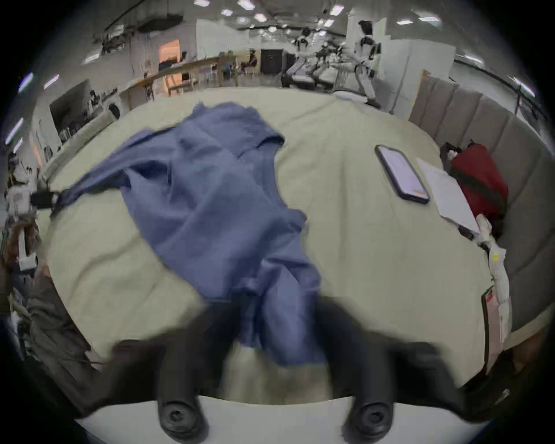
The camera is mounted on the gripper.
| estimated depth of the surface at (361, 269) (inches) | 5.8 |
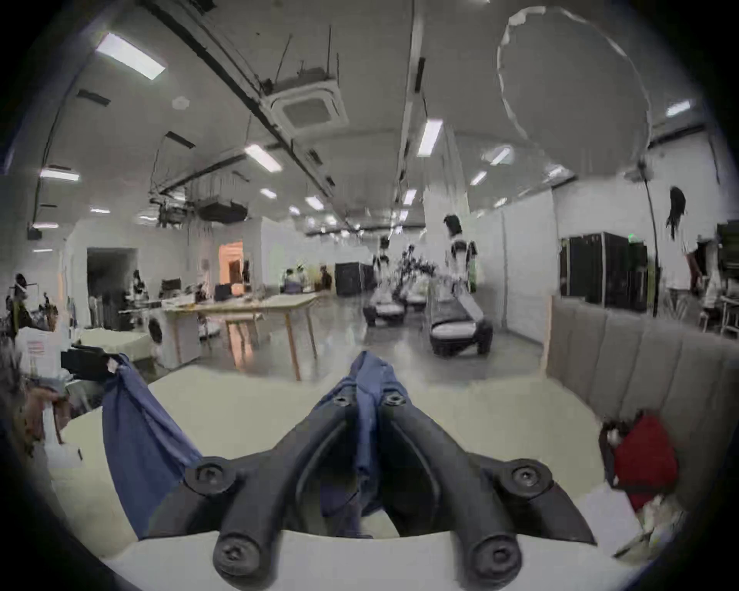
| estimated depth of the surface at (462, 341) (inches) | 83.4 |
